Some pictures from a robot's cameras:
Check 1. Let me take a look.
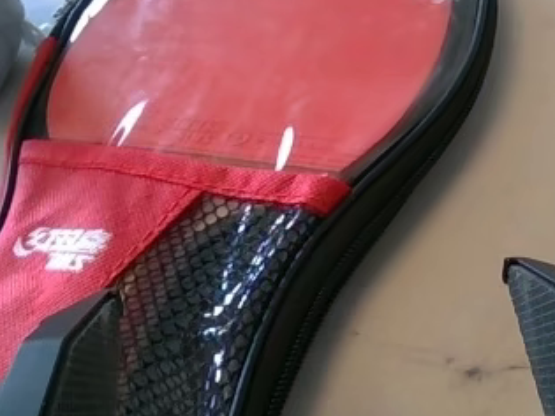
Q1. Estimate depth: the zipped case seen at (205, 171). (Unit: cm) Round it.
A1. approximately 20 cm

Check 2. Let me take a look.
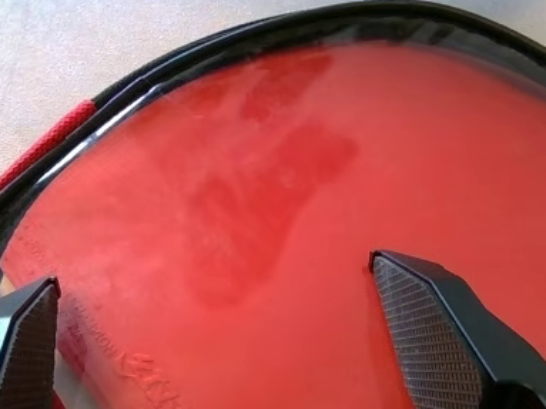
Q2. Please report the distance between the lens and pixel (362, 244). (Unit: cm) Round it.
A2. approximately 14 cm

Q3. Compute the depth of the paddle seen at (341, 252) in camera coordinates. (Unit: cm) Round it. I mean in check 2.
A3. approximately 14 cm

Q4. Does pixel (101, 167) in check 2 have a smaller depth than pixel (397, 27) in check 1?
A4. yes

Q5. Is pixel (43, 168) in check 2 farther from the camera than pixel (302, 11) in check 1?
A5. no

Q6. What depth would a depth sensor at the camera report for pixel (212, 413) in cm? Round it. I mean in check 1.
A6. approximately 16 cm

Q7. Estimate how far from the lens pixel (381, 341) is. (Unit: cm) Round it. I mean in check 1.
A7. approximately 19 cm

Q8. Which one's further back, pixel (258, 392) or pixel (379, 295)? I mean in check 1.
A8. pixel (379, 295)

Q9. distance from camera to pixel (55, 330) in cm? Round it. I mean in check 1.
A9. approximately 11 cm

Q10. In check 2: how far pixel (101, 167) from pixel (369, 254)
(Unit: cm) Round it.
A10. approximately 7 cm

